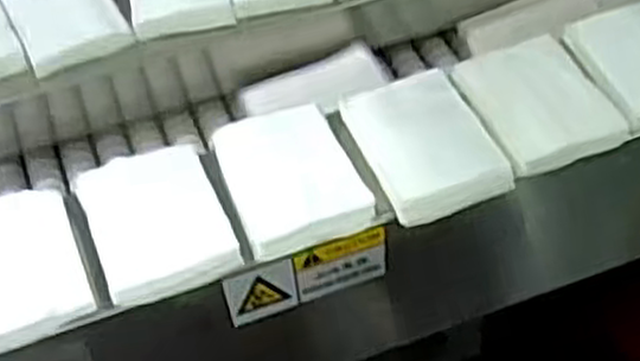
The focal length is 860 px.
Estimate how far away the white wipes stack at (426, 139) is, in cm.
53.5
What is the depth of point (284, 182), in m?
0.52
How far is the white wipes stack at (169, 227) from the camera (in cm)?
51.8
